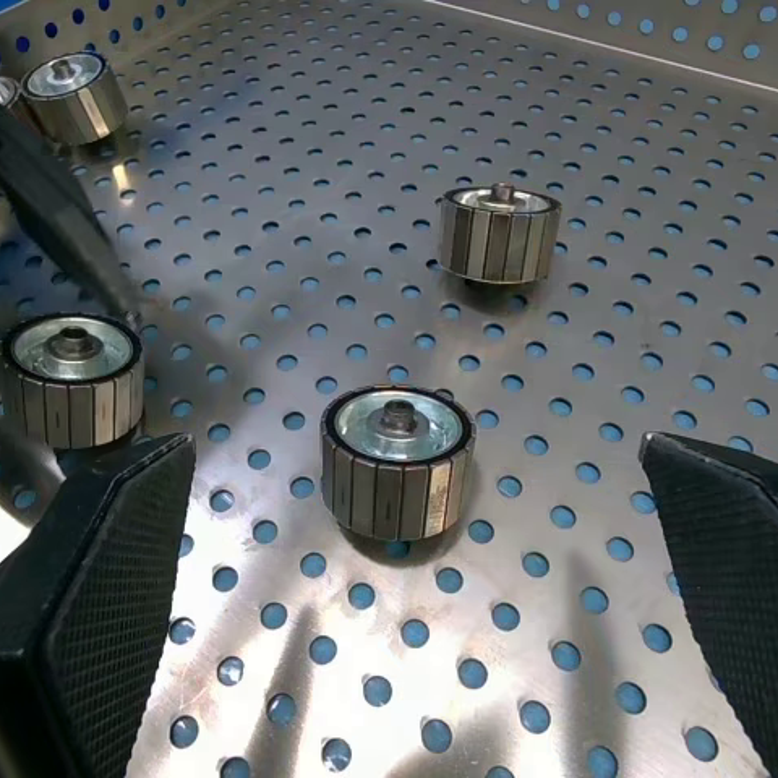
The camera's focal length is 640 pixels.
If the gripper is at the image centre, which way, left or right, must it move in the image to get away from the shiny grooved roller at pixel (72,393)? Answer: right
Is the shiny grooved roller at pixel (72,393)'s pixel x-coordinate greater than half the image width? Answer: no
